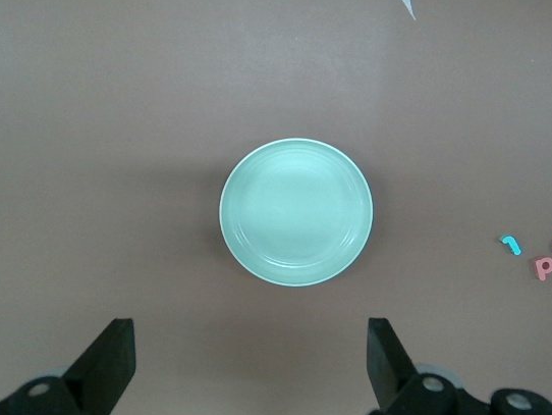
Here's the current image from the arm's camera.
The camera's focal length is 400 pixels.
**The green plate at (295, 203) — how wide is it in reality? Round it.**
Approximately 8 inches.

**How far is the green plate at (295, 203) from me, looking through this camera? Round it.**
Approximately 21 inches.

